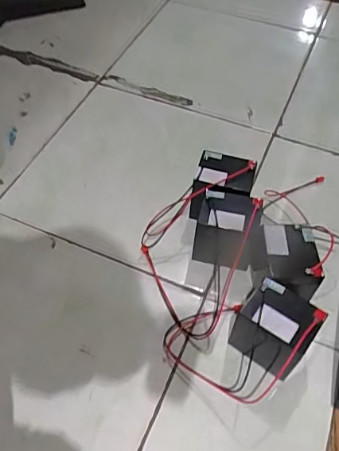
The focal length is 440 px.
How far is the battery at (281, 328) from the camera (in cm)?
59.3
